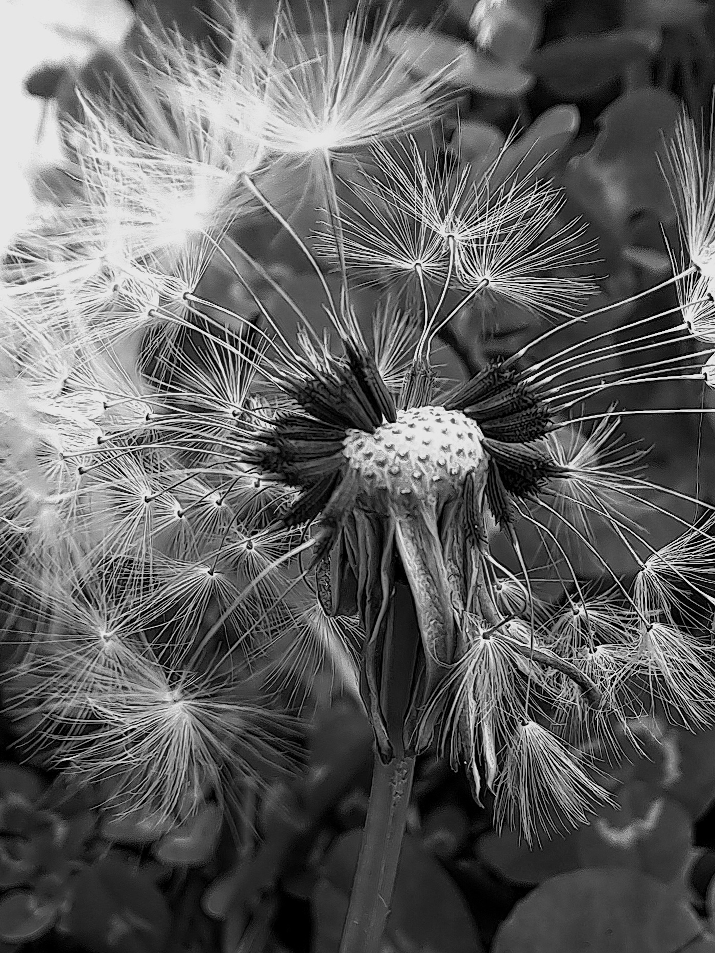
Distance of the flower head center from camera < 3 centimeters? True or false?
False
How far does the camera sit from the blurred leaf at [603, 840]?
It's roughly 9.5 centimeters from the lens.
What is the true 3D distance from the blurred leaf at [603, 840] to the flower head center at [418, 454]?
I get 3.3 centimeters.
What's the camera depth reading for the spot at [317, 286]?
Estimated at 9.4 centimeters.
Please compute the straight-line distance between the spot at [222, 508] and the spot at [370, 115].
Roughly 2.4 centimeters.
